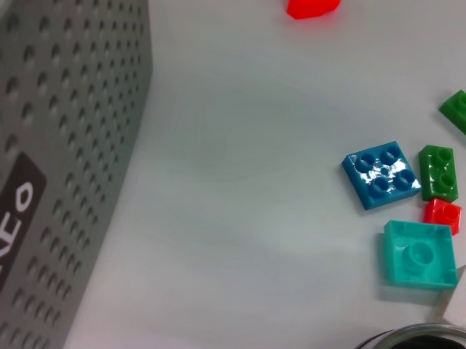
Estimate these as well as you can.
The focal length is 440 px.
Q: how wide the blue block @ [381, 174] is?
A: It's about 0.033 m across.
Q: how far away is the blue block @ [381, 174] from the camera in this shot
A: Close to 0.243 m.
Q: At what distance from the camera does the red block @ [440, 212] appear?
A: Its depth is about 0.237 m.
